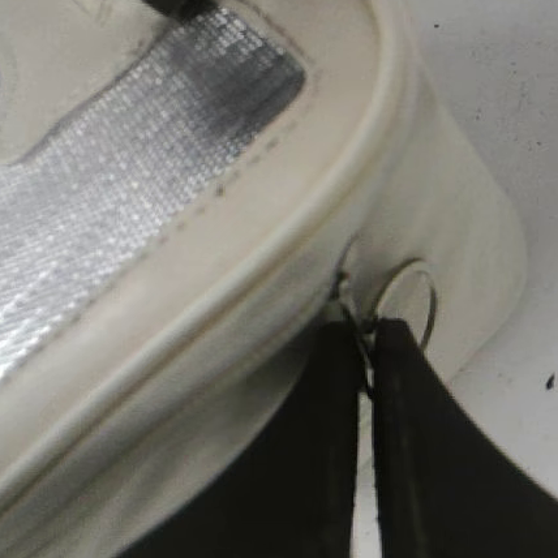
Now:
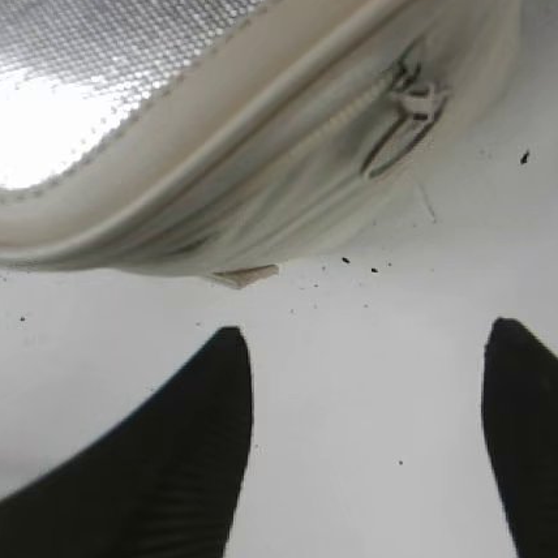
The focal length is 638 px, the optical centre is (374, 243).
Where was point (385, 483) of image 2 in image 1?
out of view
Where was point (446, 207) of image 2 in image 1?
hidden
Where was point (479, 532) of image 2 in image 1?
out of view
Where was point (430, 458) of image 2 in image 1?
out of view
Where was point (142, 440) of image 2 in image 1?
on the gripper
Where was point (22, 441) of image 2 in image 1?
out of view
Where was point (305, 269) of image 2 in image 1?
hidden
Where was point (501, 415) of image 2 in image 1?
on the gripper
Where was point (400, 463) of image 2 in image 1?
out of view
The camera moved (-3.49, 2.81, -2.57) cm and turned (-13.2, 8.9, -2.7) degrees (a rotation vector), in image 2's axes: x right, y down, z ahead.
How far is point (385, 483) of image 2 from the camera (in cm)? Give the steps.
In image 1: out of view, so can't triangulate
Depth by eye ≈ 22.2 cm
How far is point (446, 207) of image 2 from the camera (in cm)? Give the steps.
In image 1: hidden, so can't triangulate
Depth by eye ≈ 22.4 cm
